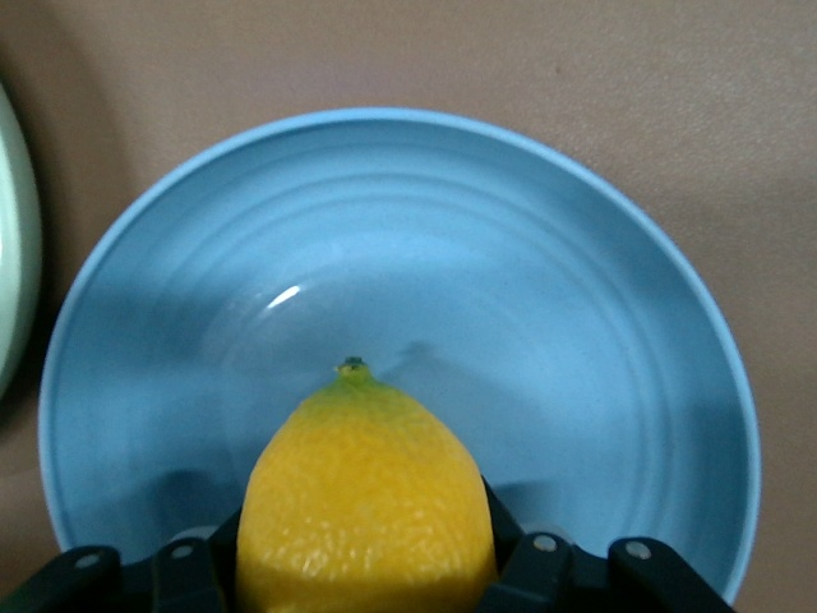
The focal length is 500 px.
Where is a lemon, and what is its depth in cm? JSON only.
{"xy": [367, 517], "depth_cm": 9.5}
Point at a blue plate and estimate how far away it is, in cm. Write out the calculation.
Location: (432, 245)
Edges: (59, 321), (741, 365)
Size in pixels = sqrt((741 - 59)^2 + (365 - 321)^2) = 683 px
Actual size ≈ 18.9 cm
Depth = focal length * actual size / size in pixels = 500 * 18.9 / 683 = 13.8 cm
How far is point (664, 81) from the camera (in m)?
0.134
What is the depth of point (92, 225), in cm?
16.3
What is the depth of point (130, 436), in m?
0.158
